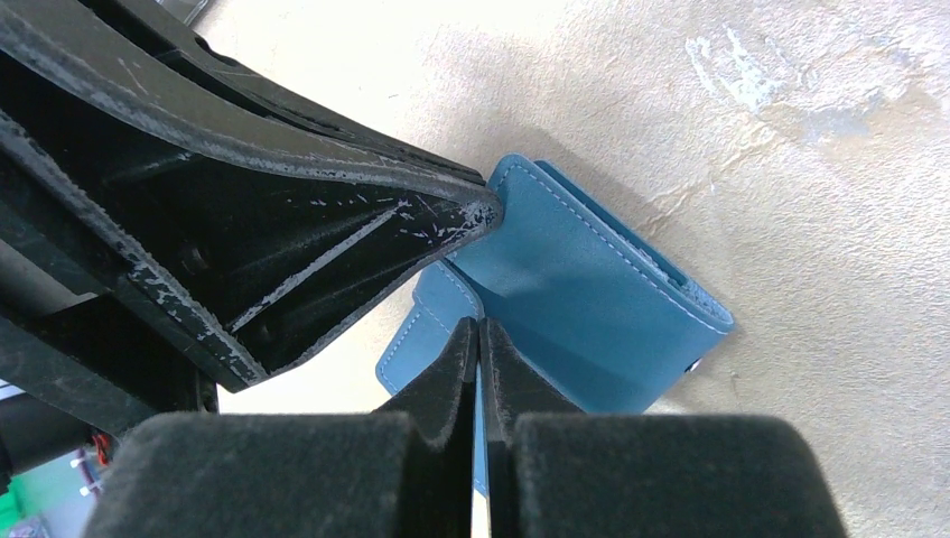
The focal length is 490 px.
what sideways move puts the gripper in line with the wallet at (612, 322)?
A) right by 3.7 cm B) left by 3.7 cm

A) right by 3.7 cm

